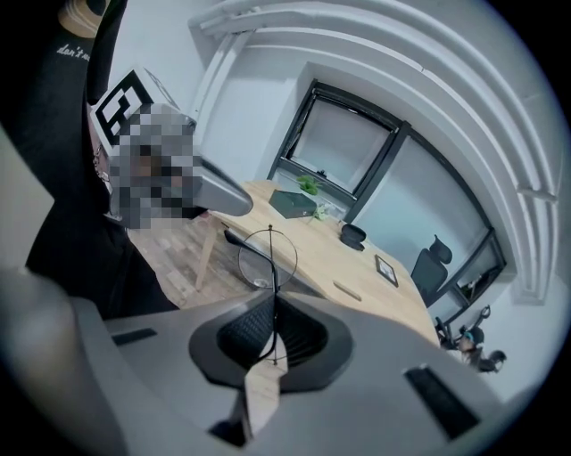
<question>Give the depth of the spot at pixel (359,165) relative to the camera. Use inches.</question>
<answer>46.4 inches</answer>
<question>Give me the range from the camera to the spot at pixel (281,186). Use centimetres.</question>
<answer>103.7 centimetres</answer>
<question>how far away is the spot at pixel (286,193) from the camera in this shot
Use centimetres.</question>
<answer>69.5 centimetres</answer>
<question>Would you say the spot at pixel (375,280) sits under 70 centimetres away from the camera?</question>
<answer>Yes</answer>
